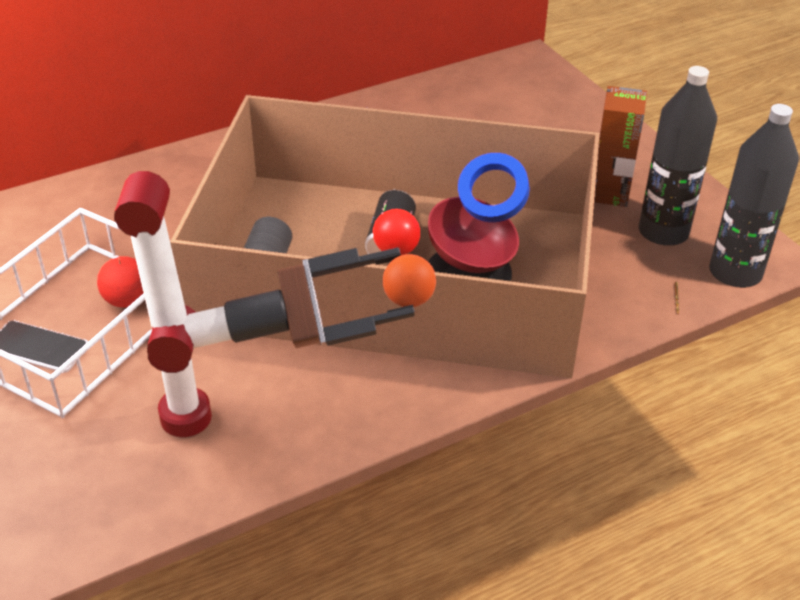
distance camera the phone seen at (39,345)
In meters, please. Relative to the camera, the phone seen at (39,345) sits at a depth of 1.7 meters.
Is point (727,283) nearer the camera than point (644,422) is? yes
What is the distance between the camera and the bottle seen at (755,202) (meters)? From where the picture was taken, the bottle seen at (755,202) is about 1.7 meters away.
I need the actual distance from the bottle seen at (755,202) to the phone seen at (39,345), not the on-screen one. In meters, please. The bottle seen at (755,202) and the phone seen at (39,345) are 1.1 meters apart.
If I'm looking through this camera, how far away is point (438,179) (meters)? The range from the camera to point (438,179) is 1.9 meters.
